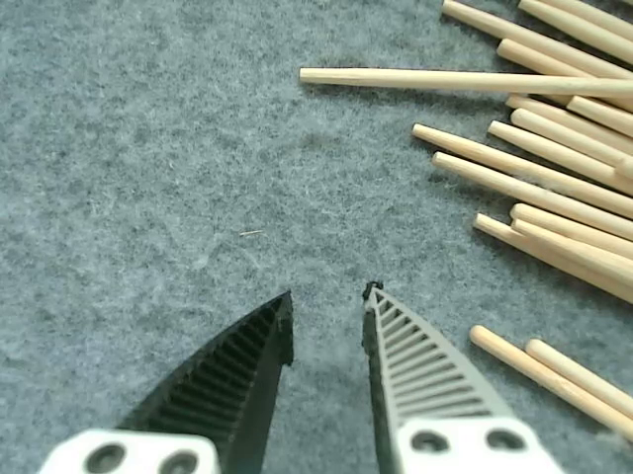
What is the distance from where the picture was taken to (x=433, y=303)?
140mm

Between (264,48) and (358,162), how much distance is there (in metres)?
0.053

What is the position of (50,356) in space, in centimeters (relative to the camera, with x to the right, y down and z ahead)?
(-8.5, 3.9, 14.4)

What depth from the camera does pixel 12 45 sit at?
6.43 inches

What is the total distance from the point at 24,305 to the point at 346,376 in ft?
0.353

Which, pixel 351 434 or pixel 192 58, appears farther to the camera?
pixel 192 58

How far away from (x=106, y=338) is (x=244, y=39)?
0.366ft

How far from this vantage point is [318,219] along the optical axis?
146mm

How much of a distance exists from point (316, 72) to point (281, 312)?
0.083 m

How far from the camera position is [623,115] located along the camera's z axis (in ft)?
0.456

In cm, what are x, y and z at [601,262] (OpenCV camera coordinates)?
(8.5, 0.8, 13.4)

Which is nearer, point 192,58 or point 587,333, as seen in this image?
point 587,333

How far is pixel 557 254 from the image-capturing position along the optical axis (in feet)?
0.448

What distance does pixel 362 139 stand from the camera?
15.0cm

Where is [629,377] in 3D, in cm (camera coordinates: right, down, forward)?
(9.4, 4.2, 13.3)

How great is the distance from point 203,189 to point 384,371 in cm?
9.2

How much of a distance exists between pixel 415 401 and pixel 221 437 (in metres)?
0.034

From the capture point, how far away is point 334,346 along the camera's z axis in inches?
5.48

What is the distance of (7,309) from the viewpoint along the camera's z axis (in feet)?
0.483

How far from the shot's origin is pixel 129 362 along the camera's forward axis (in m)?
0.142
